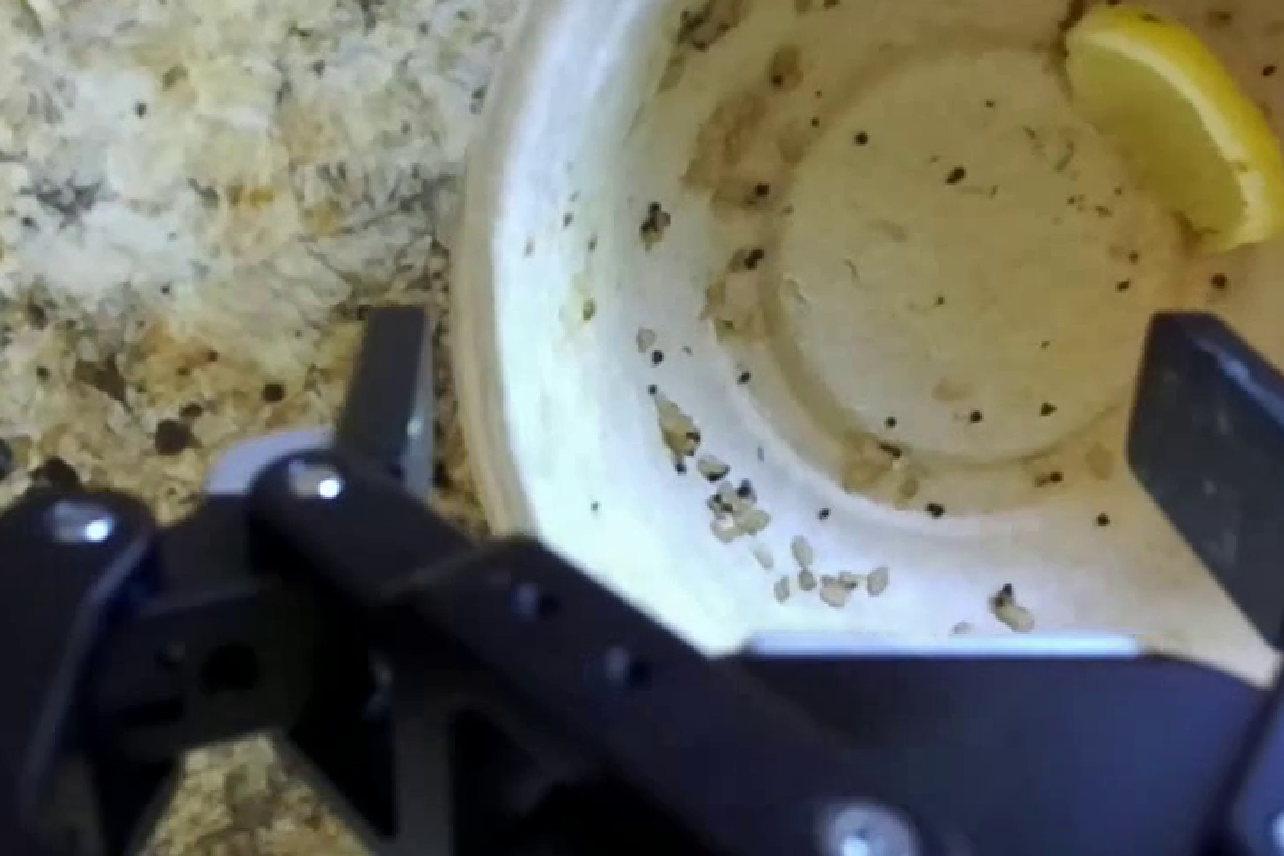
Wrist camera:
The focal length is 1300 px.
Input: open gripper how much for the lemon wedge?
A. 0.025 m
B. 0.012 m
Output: A
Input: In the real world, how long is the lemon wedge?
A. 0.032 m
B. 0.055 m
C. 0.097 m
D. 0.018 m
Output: B
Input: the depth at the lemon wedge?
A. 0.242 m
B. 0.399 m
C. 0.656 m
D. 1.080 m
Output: A
